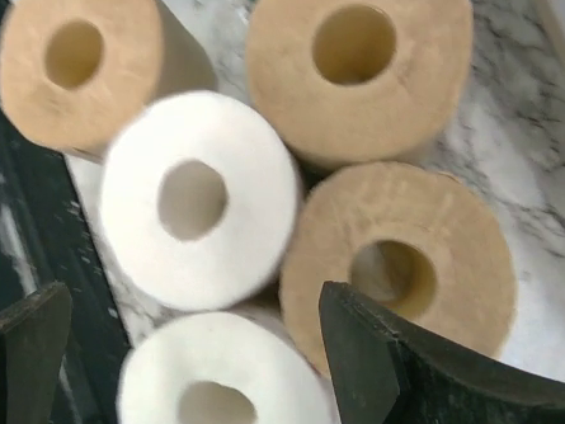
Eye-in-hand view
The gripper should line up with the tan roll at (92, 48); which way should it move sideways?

Left

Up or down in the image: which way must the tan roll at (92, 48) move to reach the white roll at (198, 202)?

Down

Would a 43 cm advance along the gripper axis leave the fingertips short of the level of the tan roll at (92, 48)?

No

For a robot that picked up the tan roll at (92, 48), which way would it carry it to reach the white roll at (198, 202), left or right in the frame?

Right

